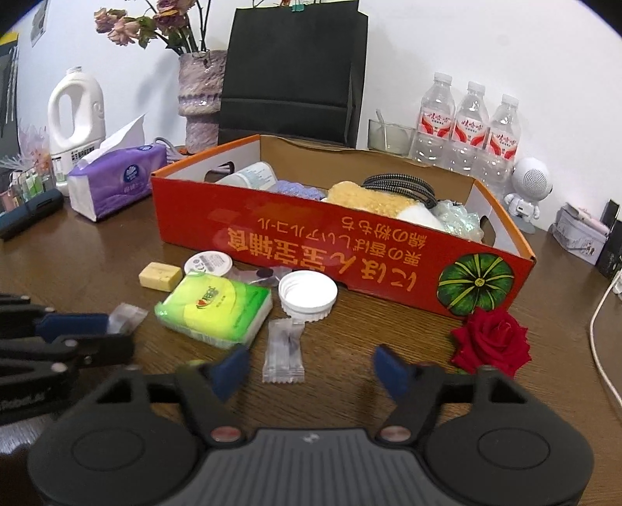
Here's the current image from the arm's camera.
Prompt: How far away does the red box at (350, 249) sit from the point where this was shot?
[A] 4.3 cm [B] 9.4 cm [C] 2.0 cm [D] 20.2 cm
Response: [D]

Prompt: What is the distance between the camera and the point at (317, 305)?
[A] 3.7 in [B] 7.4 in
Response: [B]

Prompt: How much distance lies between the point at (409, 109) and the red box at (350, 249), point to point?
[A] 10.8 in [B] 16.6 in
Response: [B]

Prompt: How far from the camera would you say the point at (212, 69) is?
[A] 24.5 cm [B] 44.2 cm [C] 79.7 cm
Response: [B]

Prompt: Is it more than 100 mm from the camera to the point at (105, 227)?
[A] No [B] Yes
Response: [B]

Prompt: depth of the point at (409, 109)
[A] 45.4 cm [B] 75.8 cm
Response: [A]

